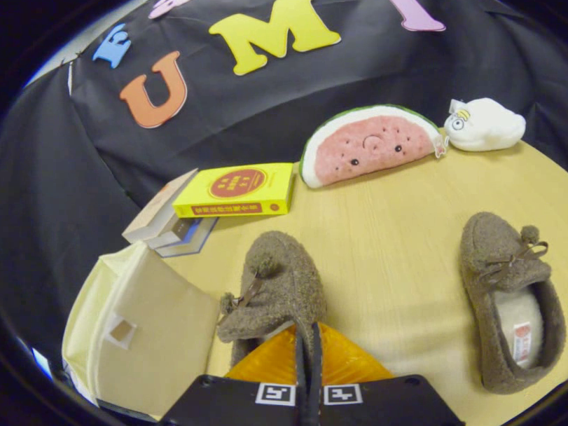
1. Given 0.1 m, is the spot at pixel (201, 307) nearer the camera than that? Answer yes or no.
no
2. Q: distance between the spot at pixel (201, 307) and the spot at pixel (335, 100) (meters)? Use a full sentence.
Going straight from the spot at pixel (201, 307) to the spot at pixel (335, 100) covers 0.70 m.
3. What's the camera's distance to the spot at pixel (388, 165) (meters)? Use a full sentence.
The camera sees the spot at pixel (388, 165) at a depth of 0.41 m.
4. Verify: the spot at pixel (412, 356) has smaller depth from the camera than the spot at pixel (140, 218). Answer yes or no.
yes
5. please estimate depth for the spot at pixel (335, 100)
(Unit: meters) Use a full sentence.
From where the picture was taken, the spot at pixel (335, 100) is about 0.61 m away.
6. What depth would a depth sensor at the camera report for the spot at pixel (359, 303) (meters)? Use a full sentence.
The range from the camera to the spot at pixel (359, 303) is 0.22 m.
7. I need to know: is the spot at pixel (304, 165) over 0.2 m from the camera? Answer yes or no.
yes
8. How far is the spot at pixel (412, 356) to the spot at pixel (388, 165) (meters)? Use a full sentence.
The segment joining the spot at pixel (412, 356) and the spot at pixel (388, 165) has a length of 0.40 m.
